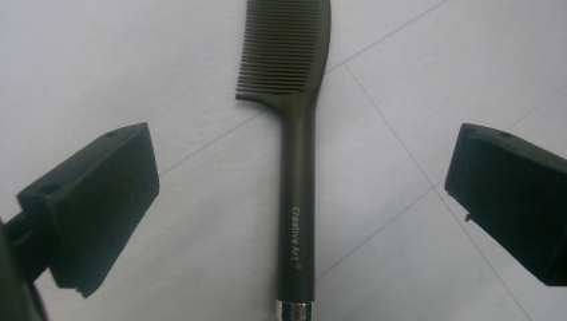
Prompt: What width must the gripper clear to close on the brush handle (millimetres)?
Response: 17 mm

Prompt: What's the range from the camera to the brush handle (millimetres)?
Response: 142 mm

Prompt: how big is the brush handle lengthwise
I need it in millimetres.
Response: 94 mm

